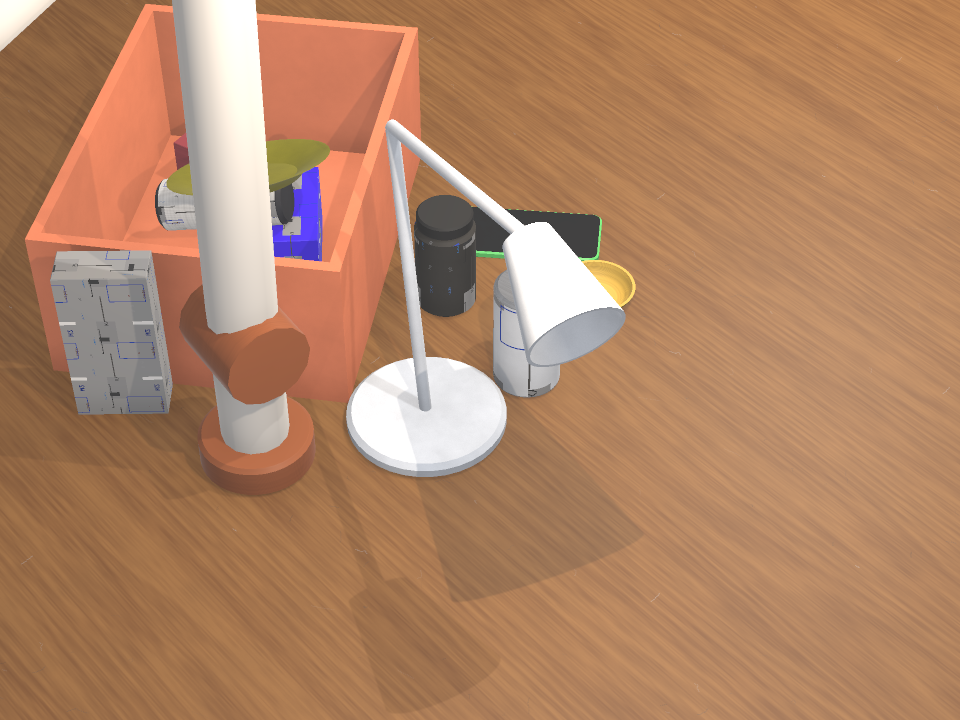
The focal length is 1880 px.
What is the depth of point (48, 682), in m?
1.599
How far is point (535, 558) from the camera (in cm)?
169.7
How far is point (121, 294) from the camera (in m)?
1.721
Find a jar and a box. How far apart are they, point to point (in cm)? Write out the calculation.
Jar: at (445, 255), depth ≈ 186.4 cm
Box: at (112, 331), depth ≈ 175.2 cm
Gap in the image plane ≈ 31.7 cm
Depth gap = 186.4 − 175.2 = 11.2 cm
Straight-line distance = √(gap in the image plane² + depth gap²) = √(31.7² + 11.2²) = 33.6 cm
